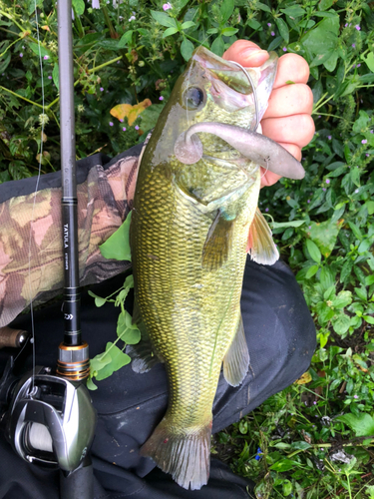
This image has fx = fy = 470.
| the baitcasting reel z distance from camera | 35.6 cm |
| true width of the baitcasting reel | 7.0 cm |
